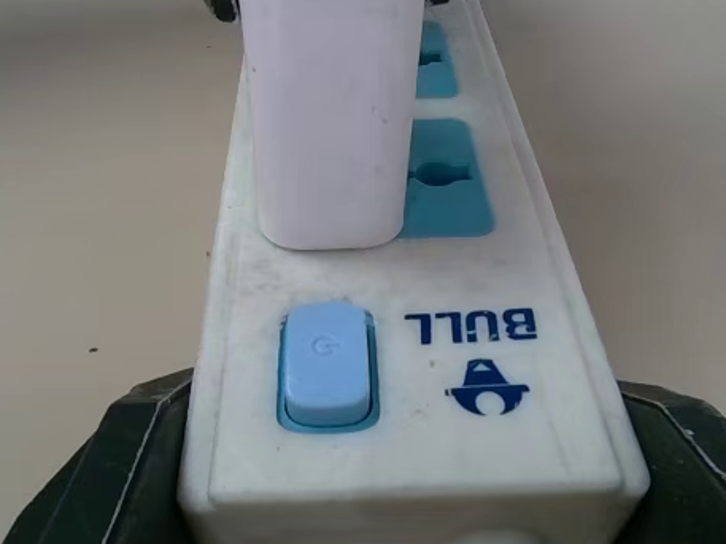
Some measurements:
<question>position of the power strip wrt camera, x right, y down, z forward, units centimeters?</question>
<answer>[1.5, 1.3, 7.4]</answer>
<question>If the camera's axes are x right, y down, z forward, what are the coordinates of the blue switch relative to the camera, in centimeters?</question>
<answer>[-0.2, 0.1, 8.2]</answer>
